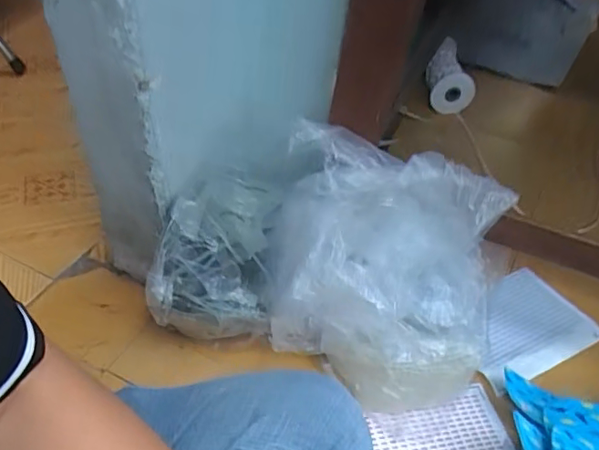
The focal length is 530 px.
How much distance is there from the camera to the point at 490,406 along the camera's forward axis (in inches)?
25.07

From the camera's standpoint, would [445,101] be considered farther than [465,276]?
Yes

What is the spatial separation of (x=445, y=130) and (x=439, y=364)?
70.6 cm

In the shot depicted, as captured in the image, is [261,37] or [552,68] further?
[552,68]

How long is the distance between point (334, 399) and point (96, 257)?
1.712 feet

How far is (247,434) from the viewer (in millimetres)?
346

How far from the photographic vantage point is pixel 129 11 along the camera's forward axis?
48.1 cm

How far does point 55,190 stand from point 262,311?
1.557ft

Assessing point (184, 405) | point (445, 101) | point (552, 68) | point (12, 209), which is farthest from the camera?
point (552, 68)

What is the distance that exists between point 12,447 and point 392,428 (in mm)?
442

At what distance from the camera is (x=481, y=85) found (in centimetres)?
128.5

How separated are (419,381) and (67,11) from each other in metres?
0.52

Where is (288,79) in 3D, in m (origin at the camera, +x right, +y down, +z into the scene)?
(-0.017, -0.174, 0.703)

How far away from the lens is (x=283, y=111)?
2.501 feet

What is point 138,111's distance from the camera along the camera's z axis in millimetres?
535

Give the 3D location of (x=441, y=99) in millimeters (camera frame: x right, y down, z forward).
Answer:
(272, -232, 1119)

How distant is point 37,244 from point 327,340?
0.51 metres

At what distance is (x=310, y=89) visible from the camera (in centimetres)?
71.6

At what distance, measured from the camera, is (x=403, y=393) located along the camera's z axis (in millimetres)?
600

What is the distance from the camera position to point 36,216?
2.790 feet

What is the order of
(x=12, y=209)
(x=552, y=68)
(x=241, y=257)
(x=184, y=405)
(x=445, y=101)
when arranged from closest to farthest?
(x=184, y=405) < (x=241, y=257) < (x=12, y=209) < (x=445, y=101) < (x=552, y=68)

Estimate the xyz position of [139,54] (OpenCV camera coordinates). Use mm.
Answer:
(-145, -147, 491)

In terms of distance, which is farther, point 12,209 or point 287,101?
point 12,209
